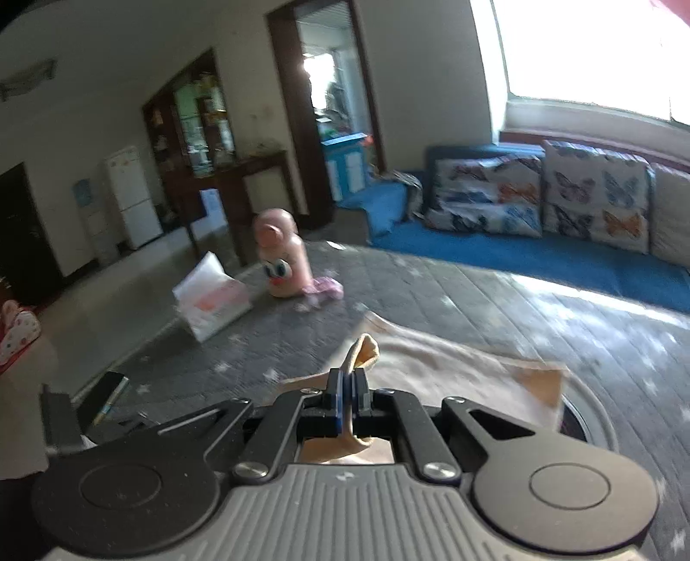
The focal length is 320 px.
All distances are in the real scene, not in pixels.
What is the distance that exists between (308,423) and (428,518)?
0.177ft

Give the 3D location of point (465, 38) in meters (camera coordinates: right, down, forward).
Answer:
(0.718, -1.554, 1.332)

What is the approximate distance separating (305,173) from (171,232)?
8.458 ft

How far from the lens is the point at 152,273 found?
305.0 centimetres

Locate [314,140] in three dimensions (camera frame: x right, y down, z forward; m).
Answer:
(-0.275, -1.425, 2.615)

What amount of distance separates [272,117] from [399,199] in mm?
1668

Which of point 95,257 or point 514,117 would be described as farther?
point 95,257

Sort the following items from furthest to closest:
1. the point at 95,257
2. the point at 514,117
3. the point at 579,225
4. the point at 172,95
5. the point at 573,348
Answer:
the point at 95,257
the point at 172,95
the point at 514,117
the point at 579,225
the point at 573,348

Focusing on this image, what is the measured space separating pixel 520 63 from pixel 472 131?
100.9 cm

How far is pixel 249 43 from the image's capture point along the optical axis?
214.5 centimetres

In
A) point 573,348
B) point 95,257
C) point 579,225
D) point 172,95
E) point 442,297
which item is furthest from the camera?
point 95,257

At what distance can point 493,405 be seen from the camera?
0.320 m

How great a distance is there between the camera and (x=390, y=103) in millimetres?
1874

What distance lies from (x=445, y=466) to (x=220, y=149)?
3.307m

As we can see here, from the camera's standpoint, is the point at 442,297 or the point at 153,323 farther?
the point at 153,323

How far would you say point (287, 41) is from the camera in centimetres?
206.8

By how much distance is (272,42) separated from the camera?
6.612 ft

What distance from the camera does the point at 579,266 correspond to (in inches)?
42.62

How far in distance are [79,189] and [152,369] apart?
4711mm

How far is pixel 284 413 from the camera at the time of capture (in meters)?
0.084

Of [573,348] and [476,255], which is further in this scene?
[476,255]

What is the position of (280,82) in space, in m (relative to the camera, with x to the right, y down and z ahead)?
(-0.543, -1.844, 2.235)

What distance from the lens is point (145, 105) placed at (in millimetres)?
3499
